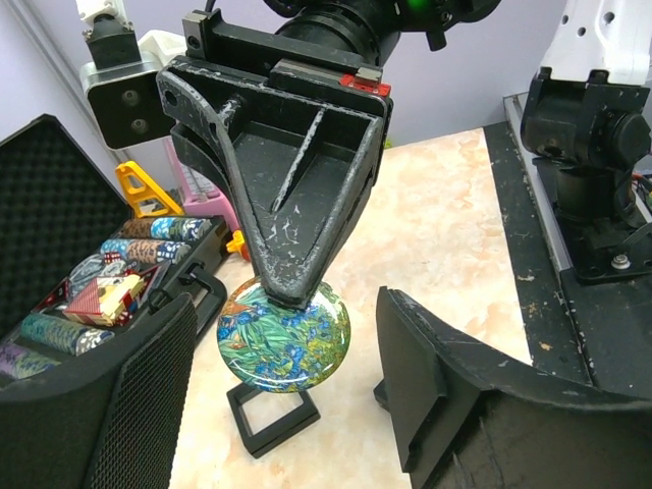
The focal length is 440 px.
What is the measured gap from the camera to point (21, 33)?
0.716m

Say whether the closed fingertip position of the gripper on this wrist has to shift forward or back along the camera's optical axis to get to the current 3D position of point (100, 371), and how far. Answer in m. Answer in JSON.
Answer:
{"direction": "back", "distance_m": 0.071}

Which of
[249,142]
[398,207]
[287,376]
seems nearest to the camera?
[287,376]

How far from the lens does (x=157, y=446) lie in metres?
0.099

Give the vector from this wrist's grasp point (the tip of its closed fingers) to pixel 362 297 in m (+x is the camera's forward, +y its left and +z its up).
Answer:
(0.343, -0.051, -0.040)

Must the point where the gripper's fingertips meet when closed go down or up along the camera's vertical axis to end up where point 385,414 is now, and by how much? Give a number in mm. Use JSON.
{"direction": "down", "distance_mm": 125}

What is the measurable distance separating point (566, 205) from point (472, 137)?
0.254m

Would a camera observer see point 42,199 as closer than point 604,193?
No

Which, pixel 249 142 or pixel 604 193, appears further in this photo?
pixel 604 193

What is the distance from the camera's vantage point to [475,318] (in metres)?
0.424

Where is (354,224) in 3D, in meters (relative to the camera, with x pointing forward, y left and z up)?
(0.192, -0.012, 0.009)

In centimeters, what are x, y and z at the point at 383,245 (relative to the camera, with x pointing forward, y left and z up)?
(54.8, -6.9, -0.1)

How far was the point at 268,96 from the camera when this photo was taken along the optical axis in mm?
179

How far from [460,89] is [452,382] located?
2.346ft

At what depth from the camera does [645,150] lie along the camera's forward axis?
0.393 metres

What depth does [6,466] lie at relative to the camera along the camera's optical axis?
0.051m

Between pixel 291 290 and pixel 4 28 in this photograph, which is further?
pixel 4 28

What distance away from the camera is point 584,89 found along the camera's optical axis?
36.7cm

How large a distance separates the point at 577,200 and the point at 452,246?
12.8 centimetres

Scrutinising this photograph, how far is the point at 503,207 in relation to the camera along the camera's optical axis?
21.10 inches

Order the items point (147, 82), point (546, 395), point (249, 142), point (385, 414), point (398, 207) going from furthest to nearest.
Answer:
point (398, 207), point (385, 414), point (147, 82), point (249, 142), point (546, 395)

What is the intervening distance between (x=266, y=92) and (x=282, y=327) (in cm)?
9.7

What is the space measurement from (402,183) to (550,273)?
0.808ft

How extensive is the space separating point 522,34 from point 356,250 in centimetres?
40.9

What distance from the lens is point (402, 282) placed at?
19.23 inches

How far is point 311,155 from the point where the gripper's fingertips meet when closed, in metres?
0.061

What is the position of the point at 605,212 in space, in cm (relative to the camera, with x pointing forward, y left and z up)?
(43.6, -26.4, 3.0)
